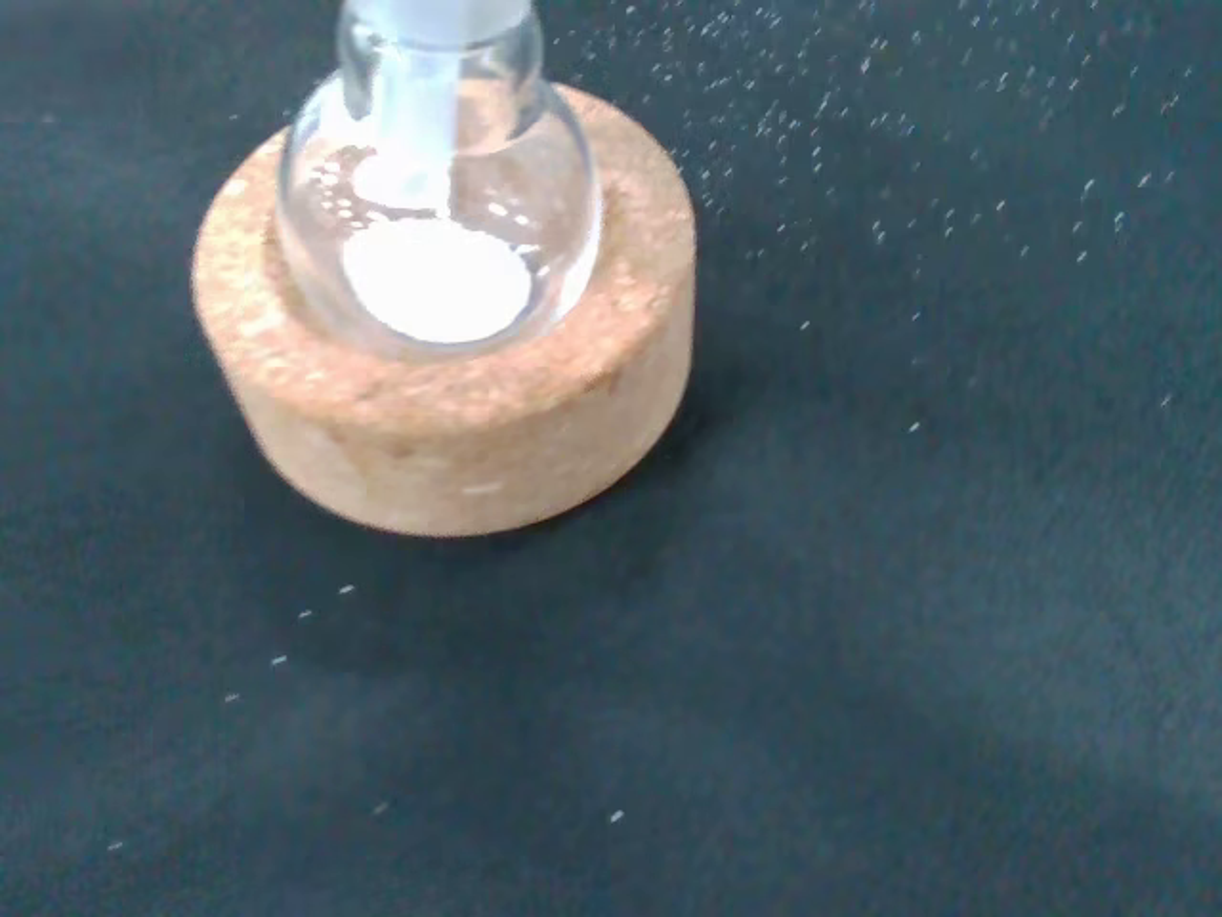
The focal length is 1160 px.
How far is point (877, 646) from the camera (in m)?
0.173
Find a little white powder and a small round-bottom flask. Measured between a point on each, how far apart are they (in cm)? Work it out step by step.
Little white powder: at (440, 281), depth: about 16.9 cm
Small round-bottom flask: at (440, 201), depth: about 16.5 cm
Difference across the image: about 1.1 cm
Depth difference = 16.9 - 16.5 = 0.4 cm
Total distance = sqrt(difference across the image^2 + depth difference^2) = sqrt(1.1^2 + 0.4^2) = 1.2 cm
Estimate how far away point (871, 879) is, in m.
0.153
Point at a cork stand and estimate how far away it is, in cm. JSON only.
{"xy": [499, 440], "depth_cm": 16.6}
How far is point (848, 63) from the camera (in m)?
0.253
